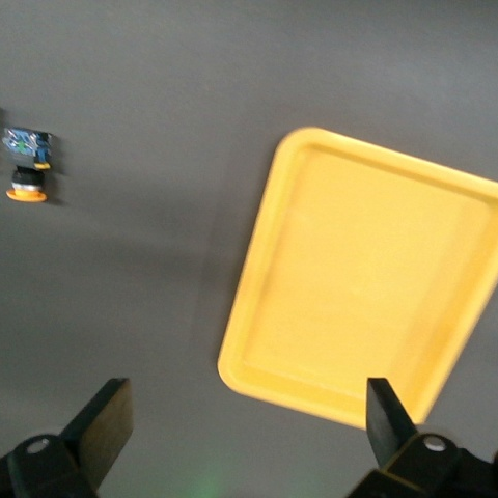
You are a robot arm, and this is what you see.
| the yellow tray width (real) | 27.0 centimeters |
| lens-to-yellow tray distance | 45.9 centimeters |
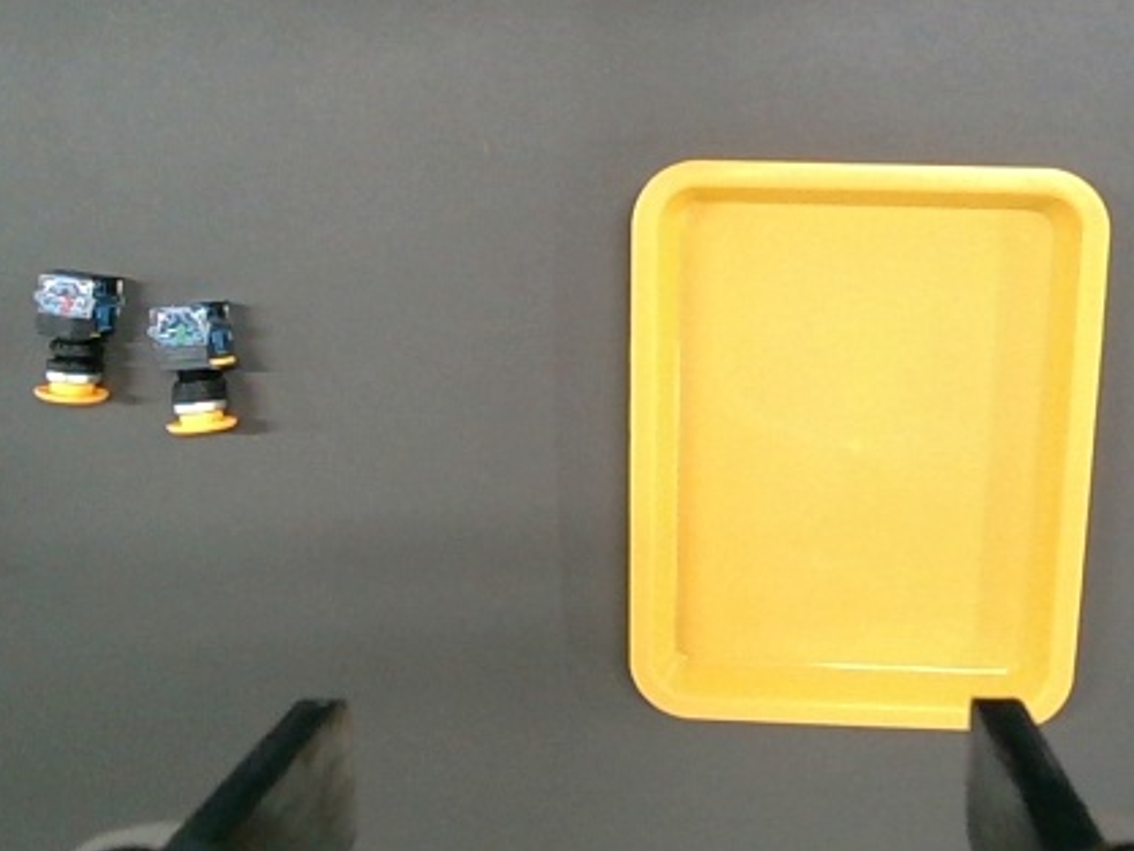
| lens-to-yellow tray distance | 62.2 centimeters |
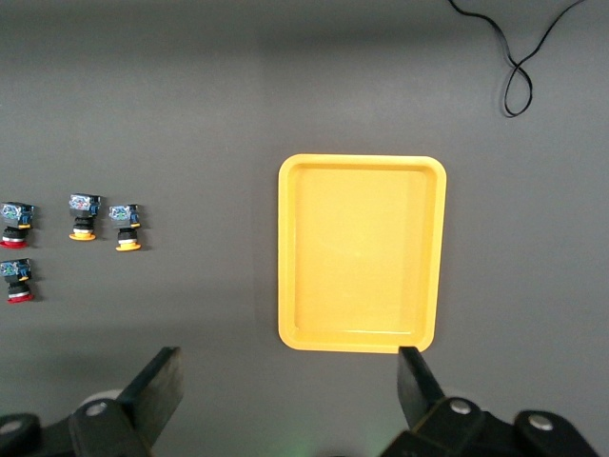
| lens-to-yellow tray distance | 62.0 centimeters |
